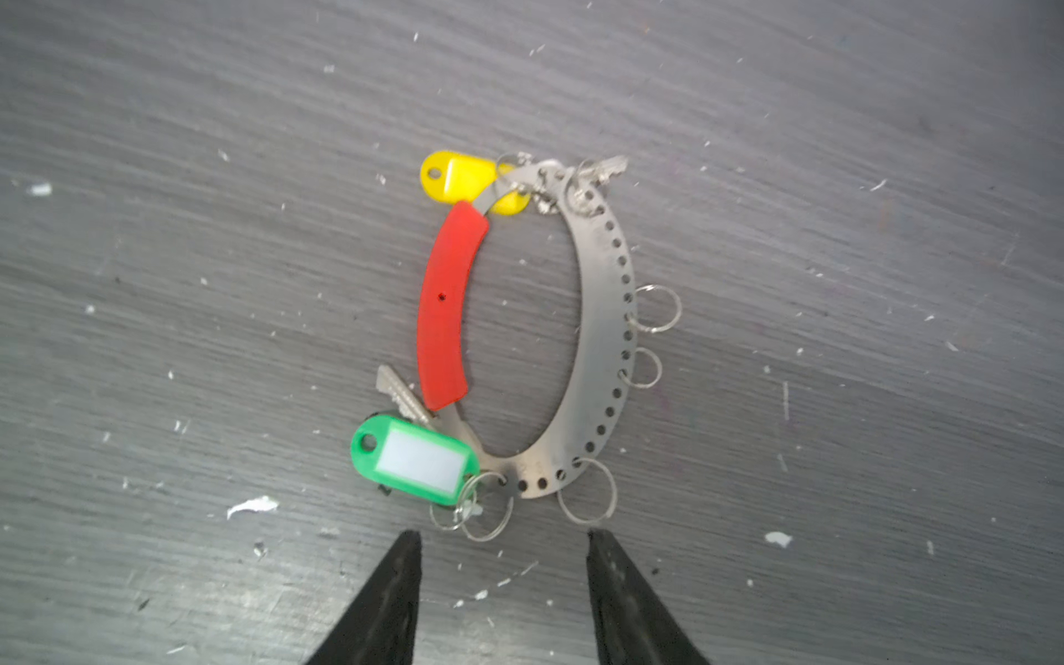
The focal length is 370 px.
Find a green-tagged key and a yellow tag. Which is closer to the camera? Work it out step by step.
Green-tagged key: at (408, 458), depth ≈ 14.1 cm
Yellow tag: at (456, 176), depth ≈ 16.3 cm
Comparison: 14.1 < 16.3
Closer: green-tagged key
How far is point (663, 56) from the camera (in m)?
0.20
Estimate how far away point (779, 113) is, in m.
0.21
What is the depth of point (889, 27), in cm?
23.6
